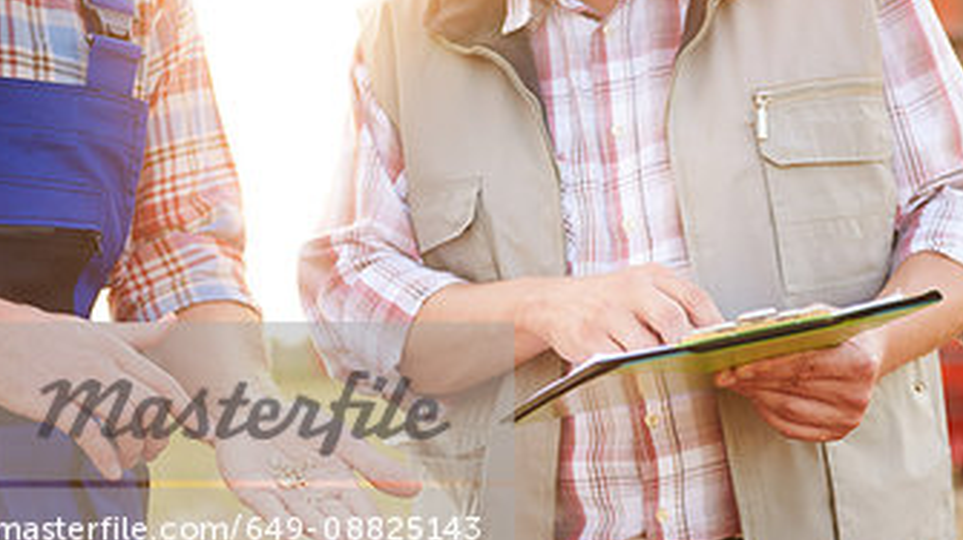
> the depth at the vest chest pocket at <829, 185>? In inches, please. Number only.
63.3
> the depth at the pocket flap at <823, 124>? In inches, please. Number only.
63.0
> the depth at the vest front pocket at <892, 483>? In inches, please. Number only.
63.8
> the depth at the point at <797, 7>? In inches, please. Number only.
63.5
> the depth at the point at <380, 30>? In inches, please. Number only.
67.9
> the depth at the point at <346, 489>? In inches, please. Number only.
58.7
